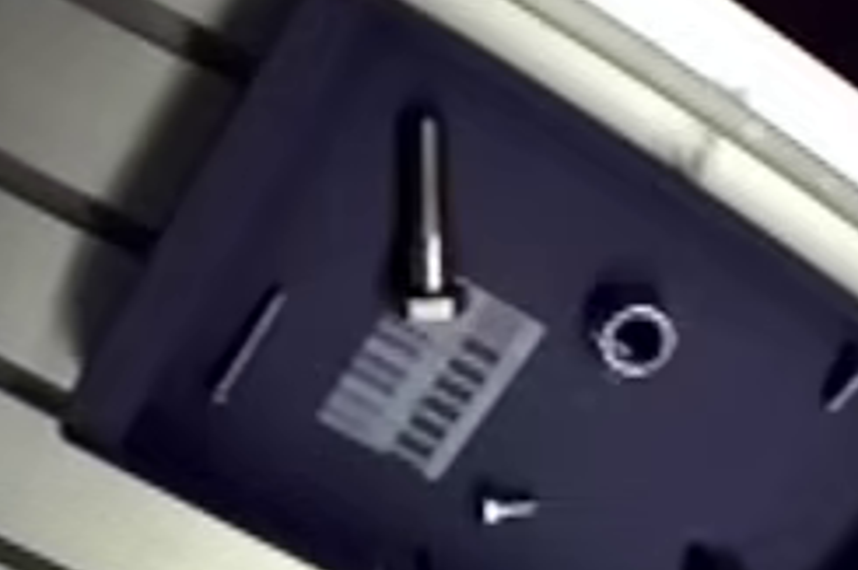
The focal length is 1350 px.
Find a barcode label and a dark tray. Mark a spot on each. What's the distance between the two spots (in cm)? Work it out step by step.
Barcode label: pixel (432, 368), depth ≈ 33.2 cm
Dark tray: pixel (800, 449), depth ≈ 34.3 cm
Difference across the image ≈ 10.2 cm
Depth difference = 34.3 - 33.2 = 1.1 cm
Total distance = √(difference across the image² + depth difference²) = √(10.2² + 1.1²) = 10.3 cm
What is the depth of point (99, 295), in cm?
33.2
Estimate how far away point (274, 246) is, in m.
0.318
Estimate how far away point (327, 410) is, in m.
0.338
